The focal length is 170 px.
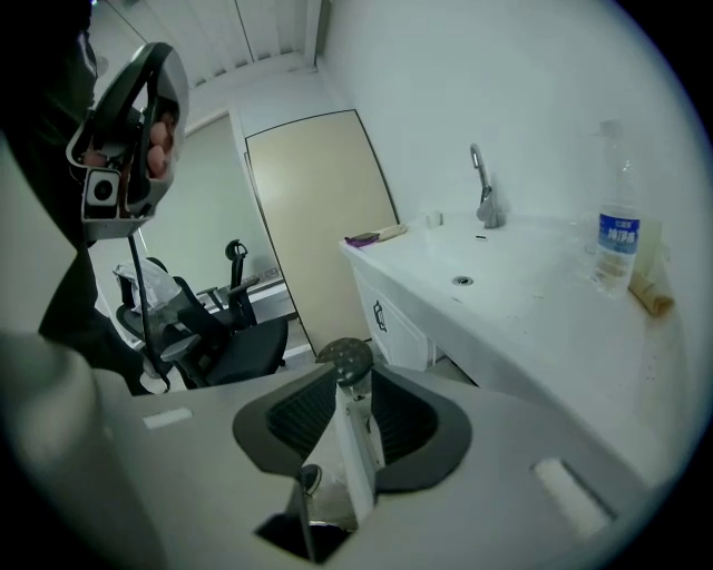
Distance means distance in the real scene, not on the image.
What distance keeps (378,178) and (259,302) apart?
179.2 cm

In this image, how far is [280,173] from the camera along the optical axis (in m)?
1.034

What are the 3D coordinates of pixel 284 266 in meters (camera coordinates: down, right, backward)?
(-0.120, -0.493, -1.163)

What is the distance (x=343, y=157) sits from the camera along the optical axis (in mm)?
1063

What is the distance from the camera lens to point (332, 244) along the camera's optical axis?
1.171m

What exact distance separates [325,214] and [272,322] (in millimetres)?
824

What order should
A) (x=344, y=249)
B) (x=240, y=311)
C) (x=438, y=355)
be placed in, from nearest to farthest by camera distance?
(x=438, y=355) < (x=344, y=249) < (x=240, y=311)

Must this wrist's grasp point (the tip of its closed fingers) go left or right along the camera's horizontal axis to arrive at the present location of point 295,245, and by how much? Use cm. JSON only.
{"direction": "left", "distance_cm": 39.8}

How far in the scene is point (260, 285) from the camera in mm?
2039

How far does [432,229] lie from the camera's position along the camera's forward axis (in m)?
0.719

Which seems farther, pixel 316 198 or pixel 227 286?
pixel 227 286

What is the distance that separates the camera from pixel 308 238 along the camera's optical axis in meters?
1.145

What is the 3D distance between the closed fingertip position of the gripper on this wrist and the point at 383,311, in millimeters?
509

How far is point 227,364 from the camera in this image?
755 mm

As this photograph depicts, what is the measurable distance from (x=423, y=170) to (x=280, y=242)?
100.9cm

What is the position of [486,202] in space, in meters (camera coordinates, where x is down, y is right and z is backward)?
(-0.250, 0.411, -0.408)

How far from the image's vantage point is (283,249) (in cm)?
113.9

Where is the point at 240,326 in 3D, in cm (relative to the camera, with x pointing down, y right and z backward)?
(37.6, -97.1, -126.8)

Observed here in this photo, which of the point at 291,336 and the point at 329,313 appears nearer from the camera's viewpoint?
the point at 329,313

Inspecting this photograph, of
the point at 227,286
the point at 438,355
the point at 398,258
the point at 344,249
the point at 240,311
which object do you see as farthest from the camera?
the point at 227,286

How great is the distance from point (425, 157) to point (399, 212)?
1.546 feet

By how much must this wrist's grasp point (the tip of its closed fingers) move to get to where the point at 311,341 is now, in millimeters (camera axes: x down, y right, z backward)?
(415, -326, -1185)

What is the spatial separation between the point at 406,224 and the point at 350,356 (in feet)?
2.672

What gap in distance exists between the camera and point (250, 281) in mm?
979

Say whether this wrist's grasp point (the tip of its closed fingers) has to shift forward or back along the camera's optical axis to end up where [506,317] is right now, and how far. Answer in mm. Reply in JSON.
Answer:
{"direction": "forward", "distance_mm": 199}

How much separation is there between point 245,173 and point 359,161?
43.70 inches

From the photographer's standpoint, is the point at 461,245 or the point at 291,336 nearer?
the point at 461,245
